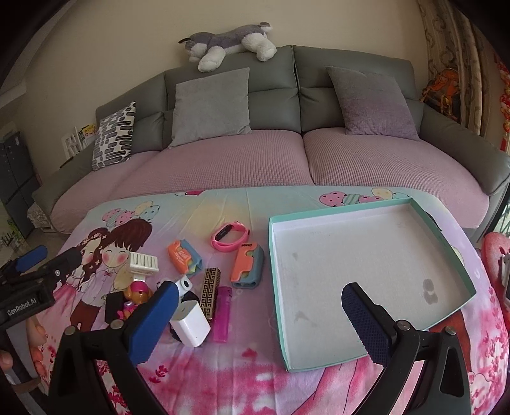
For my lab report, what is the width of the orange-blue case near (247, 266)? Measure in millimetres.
Roughly 41 mm.
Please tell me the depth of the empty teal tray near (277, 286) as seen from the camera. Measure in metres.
Around 0.233 m.
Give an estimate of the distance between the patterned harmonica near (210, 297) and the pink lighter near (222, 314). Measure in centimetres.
It's about 3.0 cm.
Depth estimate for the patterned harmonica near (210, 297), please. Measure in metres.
0.247 m from the camera.
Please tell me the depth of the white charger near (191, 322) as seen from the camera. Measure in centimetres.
Roughly 18.8 cm from the viewpoint.
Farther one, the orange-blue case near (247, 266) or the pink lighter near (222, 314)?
The orange-blue case is further away.
